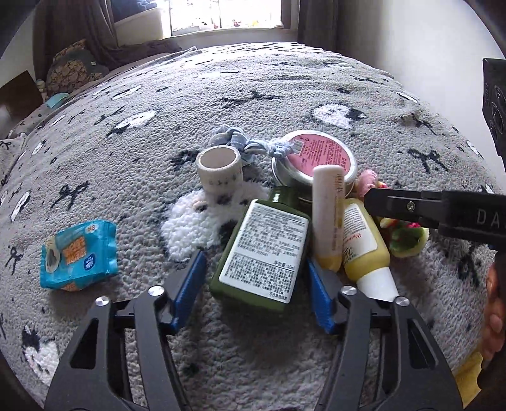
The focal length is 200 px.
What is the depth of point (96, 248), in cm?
9.7
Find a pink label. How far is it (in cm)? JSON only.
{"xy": [313, 150], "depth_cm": 13.9}
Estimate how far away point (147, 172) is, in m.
0.17
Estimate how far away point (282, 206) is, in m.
0.11
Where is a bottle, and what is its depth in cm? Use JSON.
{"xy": [261, 264], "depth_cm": 9.0}
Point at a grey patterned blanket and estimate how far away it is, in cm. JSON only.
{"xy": [114, 156], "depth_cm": 19.6}
